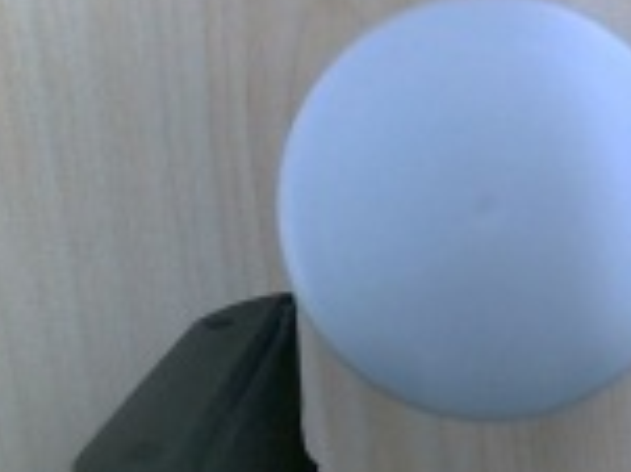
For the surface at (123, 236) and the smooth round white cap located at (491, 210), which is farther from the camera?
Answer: That would be the surface at (123, 236).
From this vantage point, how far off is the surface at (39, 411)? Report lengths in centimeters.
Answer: 15.5 cm, roughly.
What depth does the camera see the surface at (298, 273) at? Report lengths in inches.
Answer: 3.5 in from the camera.
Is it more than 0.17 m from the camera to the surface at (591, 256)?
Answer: no
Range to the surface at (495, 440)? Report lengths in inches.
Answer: 5.5 in.
